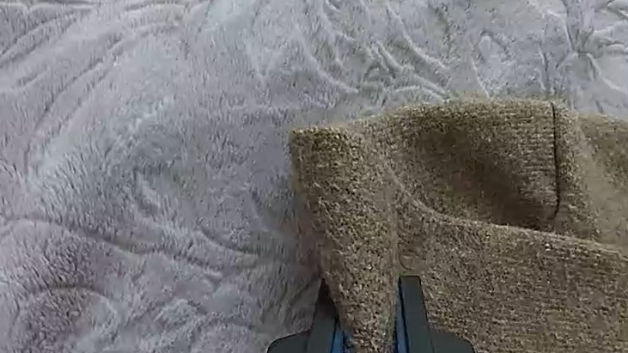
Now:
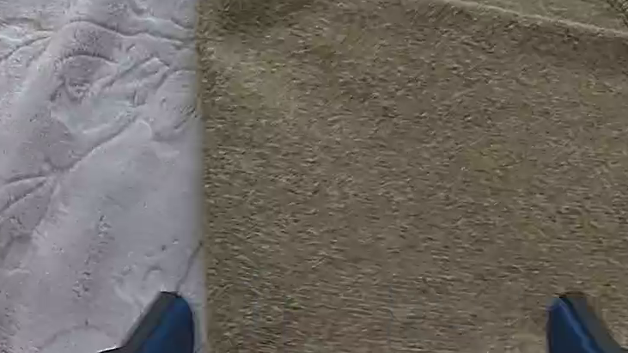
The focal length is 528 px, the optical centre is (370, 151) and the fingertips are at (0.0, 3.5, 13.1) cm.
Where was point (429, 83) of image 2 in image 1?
out of view
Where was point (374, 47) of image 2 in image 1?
[501, 322]
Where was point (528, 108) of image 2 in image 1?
out of view
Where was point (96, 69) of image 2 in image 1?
[85, 310]
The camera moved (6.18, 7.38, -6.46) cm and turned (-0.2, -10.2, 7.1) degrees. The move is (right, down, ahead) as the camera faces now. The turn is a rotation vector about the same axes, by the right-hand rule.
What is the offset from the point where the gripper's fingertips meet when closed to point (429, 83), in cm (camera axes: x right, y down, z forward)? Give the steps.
In image 1: out of view, so can't triangulate
Depth ≈ 18.4 cm
Right of the camera = (x - centre x) × depth / focal length = (429 - 370) × 18.4 / 528 = 2.1 cm
Down from the camera = (y - centre y) × depth / focal length = (83 - 151) × 18.4 / 528 = -2.4 cm
Offset = (right, down, depth) - fingertips = (2.1, -2.4, 18.4) - (0.0, 3.5, 13.1) = (2.1, -5.9, 5.3) cm
Between the fingers? no
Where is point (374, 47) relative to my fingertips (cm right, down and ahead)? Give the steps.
In image 1: (501, 322)
Lens distortion: significant, but it mostly cancels in the depth
Without the rotation = (501, 322) rotated by (0.2, 10.2, -7.1) degrees = (628, 307)
Disparity in y = 307 - 47 = 260 px
Pixels from centre = 307 - 151 = 156 px
Depth = (focal length × move down - pixels from centre × move ahead) / disparity = (528 × 7.38 - 156 × (-6.46)) / 260 = (3896.64 - (-1007.76)) / 260 = 4904.4 / 260 = 18.9 cm
Right of the camera = (x - centre x) × depth / focal length = (374 - 370) × 18.9 / 528 = 0.1 cm
Down from the camera = (y - centre y) × depth / focal length = (47 - 151) × 18.9 / 528 = -3.7 cm
Offset = (right, down, depth) - fingertips = (0.1, -3.7, 18.9) - (0.0, 3.5, 13.1) = (0.1, -7.2, 5.8) cm
Between the fingers? no
